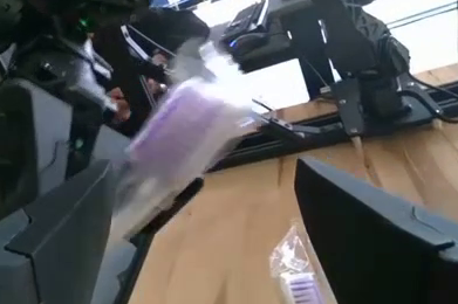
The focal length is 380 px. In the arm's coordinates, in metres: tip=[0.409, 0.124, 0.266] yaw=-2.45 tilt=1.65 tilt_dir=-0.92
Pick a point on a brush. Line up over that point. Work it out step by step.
Brush: at (179, 125)
Spot straight below the gripper: below the image
Error right in the image ≈ -0.002 m
Error up in the image ≈ -0.012 m, ignoring height (the point only appears above the landing spot because of the viewpoint)
Image right, in the arm's axes = (cos(yaw), sin(yaw)) = (cos(-2.45), sin(-2.45)) = (-0.770, -0.638)
Image up, in the arm's axes = (-sin(yaw), cos(yaw)) = (0.638, -0.770)
Move = error right · image right + error up · image up = -0.002 · (-0.770, -0.638) + (-0.012) · (0.638, -0.770) = (-0.006, 0.011) m
New position = tip + move = (0.409, 0.124) + (-0.006, 0.011) = (0.403, 0.135) m
Distance to move = √((-0.006)² + 0.011²) = 0.013 m
Already lined up (within 0.02 m)? 0.013 < 0.02, so yes
